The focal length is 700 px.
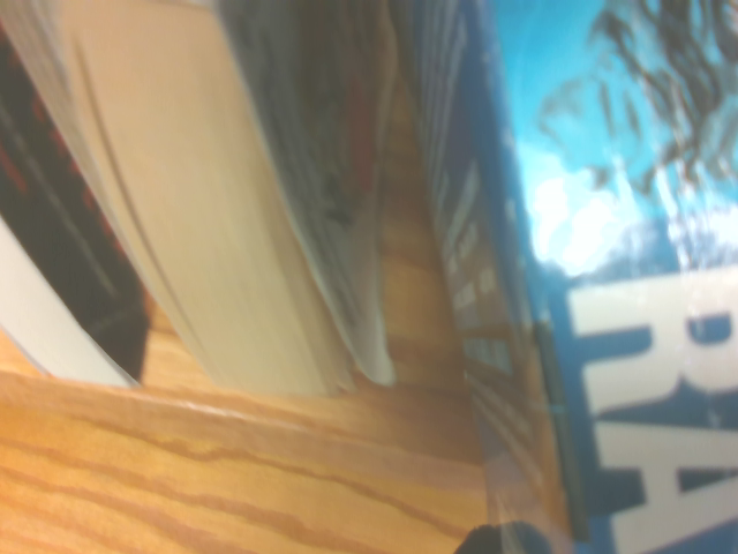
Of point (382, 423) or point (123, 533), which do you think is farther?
point (123, 533)

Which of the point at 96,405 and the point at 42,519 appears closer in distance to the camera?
the point at 96,405

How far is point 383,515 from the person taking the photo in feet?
1.664

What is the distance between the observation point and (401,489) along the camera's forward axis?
51.9 centimetres

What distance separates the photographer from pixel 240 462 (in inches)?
19.95

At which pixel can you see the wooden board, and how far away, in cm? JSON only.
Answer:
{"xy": [232, 463], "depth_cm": 50.5}

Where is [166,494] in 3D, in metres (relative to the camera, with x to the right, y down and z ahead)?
(-0.140, 0.155, 0.485)

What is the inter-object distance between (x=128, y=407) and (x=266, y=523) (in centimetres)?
34.7

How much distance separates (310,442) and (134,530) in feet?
1.153

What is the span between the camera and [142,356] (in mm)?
171

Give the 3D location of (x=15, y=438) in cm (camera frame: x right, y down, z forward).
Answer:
(-24.3, 11.5, 48.4)

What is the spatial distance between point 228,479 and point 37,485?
0.125 metres

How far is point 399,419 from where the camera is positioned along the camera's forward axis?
17.5cm

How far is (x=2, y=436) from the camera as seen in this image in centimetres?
48.3

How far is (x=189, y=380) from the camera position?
17.0 centimetres

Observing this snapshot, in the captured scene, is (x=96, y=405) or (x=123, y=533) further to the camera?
(x=123, y=533)

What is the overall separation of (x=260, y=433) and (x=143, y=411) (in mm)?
29

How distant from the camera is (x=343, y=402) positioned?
174mm

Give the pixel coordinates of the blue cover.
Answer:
[610,232]
